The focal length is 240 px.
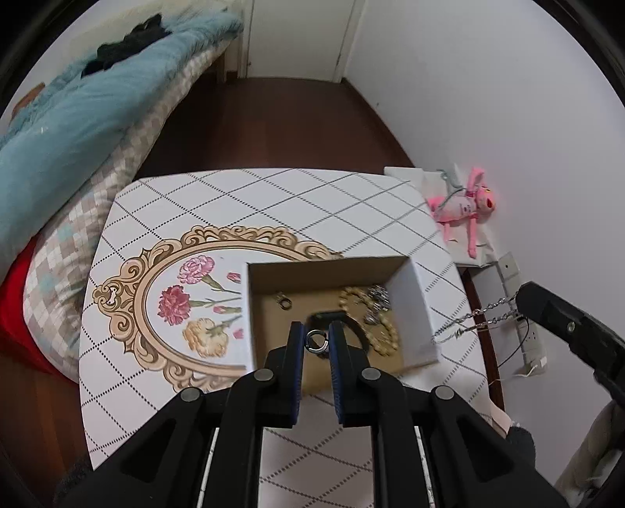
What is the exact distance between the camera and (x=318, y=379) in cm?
23.5

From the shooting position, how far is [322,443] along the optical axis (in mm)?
202

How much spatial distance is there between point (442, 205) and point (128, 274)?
872 mm

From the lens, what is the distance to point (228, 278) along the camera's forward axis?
272 mm

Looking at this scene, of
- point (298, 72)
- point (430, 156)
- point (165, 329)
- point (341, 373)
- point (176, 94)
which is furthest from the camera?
point (298, 72)

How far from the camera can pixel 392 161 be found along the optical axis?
1225 millimetres

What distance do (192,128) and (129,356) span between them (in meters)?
1.34

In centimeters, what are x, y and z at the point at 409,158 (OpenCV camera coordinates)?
(51.0, -57.6, 112.3)

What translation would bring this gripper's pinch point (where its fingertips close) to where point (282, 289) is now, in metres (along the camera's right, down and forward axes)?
(-0.036, -0.007, 0.138)

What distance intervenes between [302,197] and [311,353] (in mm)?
224

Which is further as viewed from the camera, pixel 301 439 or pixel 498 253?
pixel 498 253

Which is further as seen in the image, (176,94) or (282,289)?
(176,94)

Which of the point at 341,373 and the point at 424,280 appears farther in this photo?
the point at 424,280

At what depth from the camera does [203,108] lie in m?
1.21

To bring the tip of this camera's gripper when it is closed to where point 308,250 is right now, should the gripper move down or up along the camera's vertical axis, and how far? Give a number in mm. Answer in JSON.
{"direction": "up", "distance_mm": 54}

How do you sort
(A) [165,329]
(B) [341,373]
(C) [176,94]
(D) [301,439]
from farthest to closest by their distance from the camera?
(C) [176,94]
(A) [165,329]
(D) [301,439]
(B) [341,373]

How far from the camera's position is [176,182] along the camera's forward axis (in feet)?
1.07

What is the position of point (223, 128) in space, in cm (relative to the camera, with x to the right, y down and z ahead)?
(-50.5, -75.9, 110.7)

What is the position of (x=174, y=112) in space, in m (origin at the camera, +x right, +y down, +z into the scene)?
(-0.928, -1.010, 1.145)

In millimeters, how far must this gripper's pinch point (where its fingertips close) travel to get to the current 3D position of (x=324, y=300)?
148

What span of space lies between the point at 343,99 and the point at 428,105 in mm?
940

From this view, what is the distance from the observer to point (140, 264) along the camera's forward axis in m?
0.25

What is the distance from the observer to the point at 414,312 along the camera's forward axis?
0.24 meters

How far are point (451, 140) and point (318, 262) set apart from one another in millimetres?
974

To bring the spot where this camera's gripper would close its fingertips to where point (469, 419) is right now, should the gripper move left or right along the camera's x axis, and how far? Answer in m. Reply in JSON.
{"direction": "right", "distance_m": 0.047}

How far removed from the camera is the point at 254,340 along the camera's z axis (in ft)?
0.78

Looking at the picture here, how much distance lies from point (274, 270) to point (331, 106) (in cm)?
166.6
